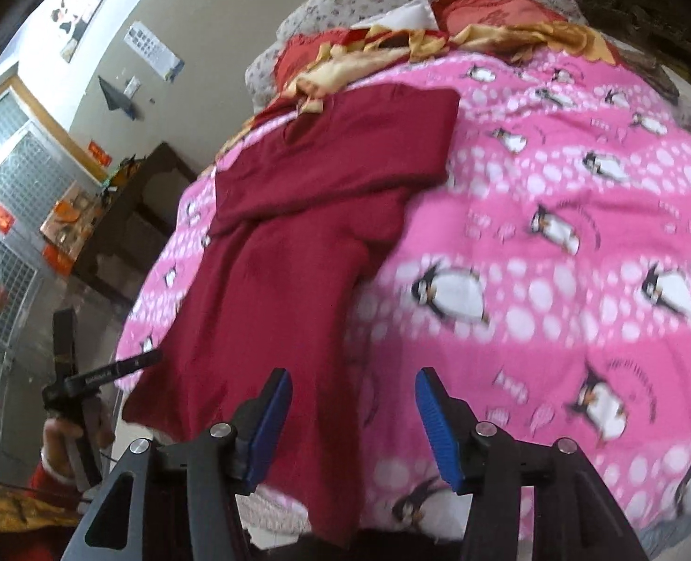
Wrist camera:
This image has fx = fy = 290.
Q1. Compare the depth of the spot at (241, 438) and the spot at (414, 276). Which is farther? Format: JSON
A1. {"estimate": "spot at (414, 276)"}

Q2. Find the depth of the spot at (412, 380). Measure in inches. A rough figure will do. Format: JSON
A2. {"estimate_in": 6}

Q3. how far away is the spot at (498, 372) from the camera in this shot
Measure in inches. A rough figure will do. Format: JSON
A3. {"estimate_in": 6}

Q4. Of the spot at (477, 82) and the spot at (419, 73), which lies nearer to the camera? Format: JSON
A4. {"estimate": "spot at (477, 82)"}

Q5. What is the depth value of the spot at (273, 84)? Measure in inches. A rough figure will do. Format: JSON
A5. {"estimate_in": 37}

